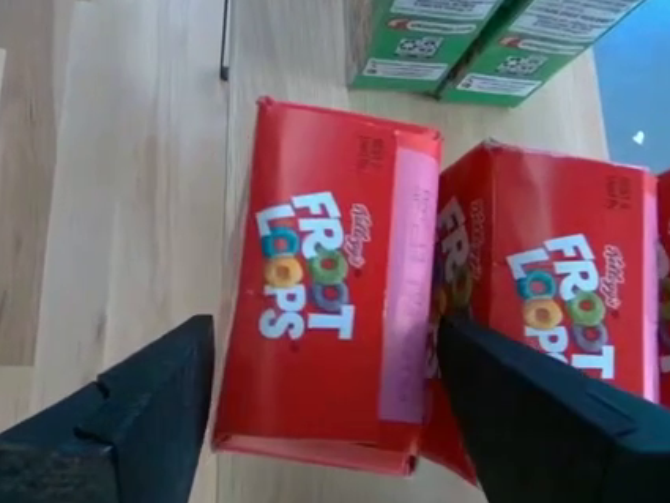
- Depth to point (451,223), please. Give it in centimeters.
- 12.9 centimeters
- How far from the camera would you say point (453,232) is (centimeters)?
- 12.8 centimeters
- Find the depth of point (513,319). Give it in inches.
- 4.2 inches
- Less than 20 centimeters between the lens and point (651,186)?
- yes
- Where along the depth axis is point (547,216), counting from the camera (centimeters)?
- 11.0 centimeters
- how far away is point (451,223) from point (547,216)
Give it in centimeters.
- 2.5 centimeters
